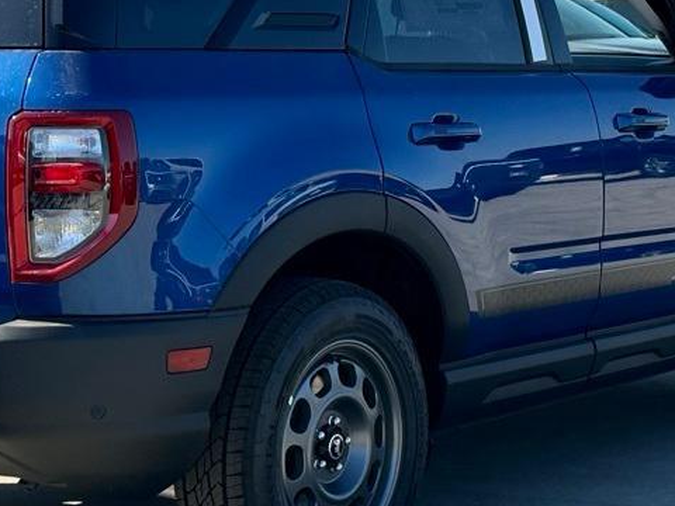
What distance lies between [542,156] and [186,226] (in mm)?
1488

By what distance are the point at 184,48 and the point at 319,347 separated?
837mm

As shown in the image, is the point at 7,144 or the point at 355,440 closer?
the point at 7,144

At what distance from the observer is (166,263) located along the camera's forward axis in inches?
170

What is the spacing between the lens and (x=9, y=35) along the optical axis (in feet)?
14.1

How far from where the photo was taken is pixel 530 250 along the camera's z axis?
5.50 metres

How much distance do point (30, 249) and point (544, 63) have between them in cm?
203

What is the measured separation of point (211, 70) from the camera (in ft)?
14.7

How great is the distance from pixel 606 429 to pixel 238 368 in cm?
282

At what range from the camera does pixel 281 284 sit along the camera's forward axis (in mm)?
4767

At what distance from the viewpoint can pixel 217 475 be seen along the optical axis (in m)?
4.58

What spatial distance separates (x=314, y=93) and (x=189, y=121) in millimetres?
493

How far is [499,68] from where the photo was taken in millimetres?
5475

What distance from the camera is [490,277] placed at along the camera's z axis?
535 centimetres

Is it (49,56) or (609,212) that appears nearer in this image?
(49,56)

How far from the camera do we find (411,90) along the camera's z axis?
5083 mm

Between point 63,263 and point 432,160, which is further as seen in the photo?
point 432,160

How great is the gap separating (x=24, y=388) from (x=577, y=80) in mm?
2254

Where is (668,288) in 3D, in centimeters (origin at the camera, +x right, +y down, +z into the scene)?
(106, 11, 621)

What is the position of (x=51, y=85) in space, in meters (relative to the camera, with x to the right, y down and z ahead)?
(-0.63, -0.37, 4.18)

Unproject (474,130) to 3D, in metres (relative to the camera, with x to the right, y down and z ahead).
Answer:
(0.37, -0.34, 5.25)
